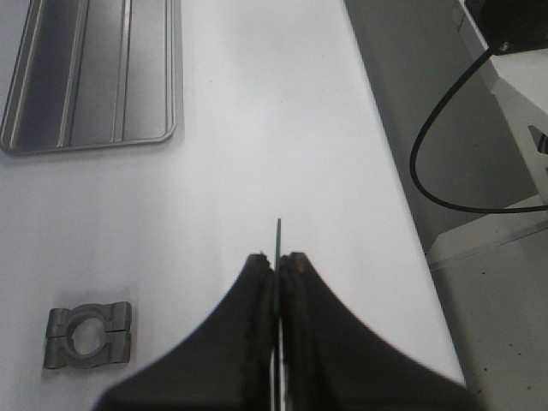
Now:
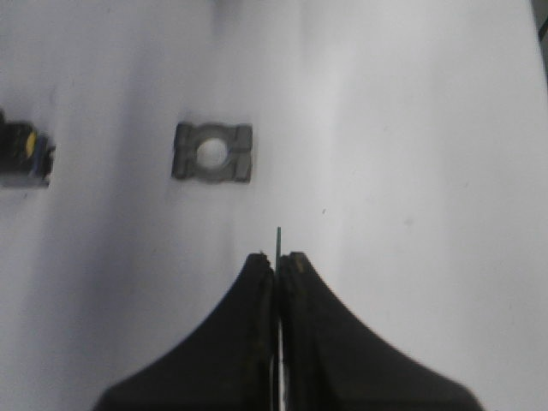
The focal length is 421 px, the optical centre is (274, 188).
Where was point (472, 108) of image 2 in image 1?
[341, 248]
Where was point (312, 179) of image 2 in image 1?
hidden
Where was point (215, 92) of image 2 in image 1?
[93, 266]
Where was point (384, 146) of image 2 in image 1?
hidden
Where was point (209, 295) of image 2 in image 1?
out of view
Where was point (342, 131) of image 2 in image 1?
[221, 289]
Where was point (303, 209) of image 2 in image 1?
hidden
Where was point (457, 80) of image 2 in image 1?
[325, 222]
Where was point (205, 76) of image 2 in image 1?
[83, 251]
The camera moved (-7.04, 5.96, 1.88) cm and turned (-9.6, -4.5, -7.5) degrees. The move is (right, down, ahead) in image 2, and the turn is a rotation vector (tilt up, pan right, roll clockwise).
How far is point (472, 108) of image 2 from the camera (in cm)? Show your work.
Same point in image 1: (341, 248)
Lens distortion: small
Without the rotation = (341, 248) rotated by (9.6, 4.5, 7.5) degrees = (371, 188)
Shift in x = 371 - 472 = -101 px
Pixels from centre = 371 - 274 = 97 px
Depth = (focal length · move right - pixels from centre · move ahead) / shift = (421 · (-7.04) - 97 · 1.88) / (-101) = (-2963.84 - 182.36) / (-101) = -3146.2 / (-101) = 31.2 cm
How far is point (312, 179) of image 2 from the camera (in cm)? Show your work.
Same point in image 1: hidden, so can't triangulate
Depth ≈ 29.9 cm
